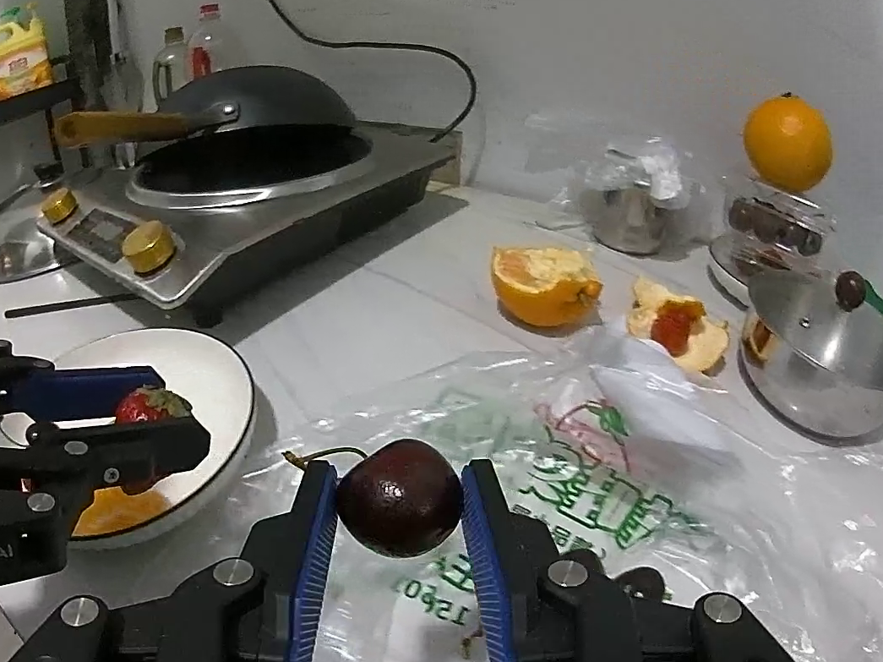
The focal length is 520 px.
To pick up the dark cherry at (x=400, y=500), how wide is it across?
about 1.1 inches
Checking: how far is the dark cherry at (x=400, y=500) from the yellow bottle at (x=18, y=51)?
about 47.5 inches
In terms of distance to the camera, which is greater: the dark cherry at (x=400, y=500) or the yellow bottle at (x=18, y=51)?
the yellow bottle
